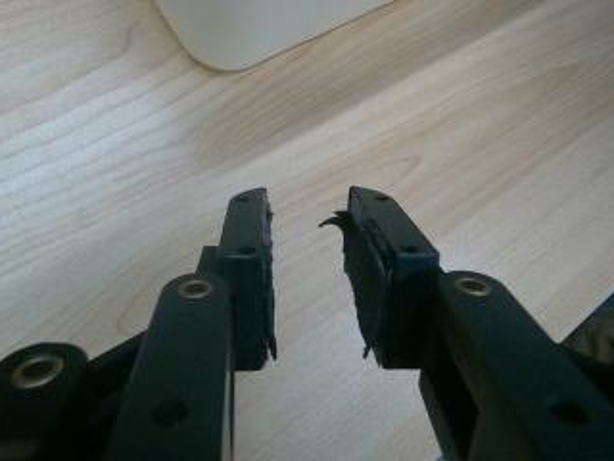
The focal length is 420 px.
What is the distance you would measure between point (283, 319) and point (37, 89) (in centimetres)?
15.5

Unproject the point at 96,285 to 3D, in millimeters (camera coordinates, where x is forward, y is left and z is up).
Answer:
(172, 90, -23)

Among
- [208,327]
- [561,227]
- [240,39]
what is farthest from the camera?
[561,227]

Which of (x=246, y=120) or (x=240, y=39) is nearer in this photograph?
(x=240, y=39)

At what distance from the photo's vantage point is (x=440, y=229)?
0.745ft

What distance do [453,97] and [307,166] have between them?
10.4cm

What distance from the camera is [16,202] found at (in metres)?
0.169

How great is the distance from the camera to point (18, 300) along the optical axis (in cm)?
16.2

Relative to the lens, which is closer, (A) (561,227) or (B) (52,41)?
(B) (52,41)

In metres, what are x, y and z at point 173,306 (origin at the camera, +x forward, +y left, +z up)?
(0.070, 0.023, -0.013)

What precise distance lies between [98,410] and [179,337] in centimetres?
1.7

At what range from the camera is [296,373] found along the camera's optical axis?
0.188 metres

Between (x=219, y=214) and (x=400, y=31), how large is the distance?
15.6 cm

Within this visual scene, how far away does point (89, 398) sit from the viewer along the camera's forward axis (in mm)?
60

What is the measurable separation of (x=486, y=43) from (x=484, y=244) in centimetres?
13.1

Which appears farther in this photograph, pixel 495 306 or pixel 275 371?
pixel 275 371

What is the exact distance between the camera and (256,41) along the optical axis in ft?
0.627

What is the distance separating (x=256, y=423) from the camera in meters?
0.178

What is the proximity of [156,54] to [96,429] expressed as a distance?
190mm

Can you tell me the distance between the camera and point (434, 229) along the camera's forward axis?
0.226m

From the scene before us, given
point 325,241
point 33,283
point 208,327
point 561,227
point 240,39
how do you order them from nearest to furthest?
point 208,327 → point 33,283 → point 240,39 → point 325,241 → point 561,227

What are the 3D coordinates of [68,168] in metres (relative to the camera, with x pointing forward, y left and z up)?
(0.179, 0.107, 0.028)

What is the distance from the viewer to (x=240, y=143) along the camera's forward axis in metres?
0.205
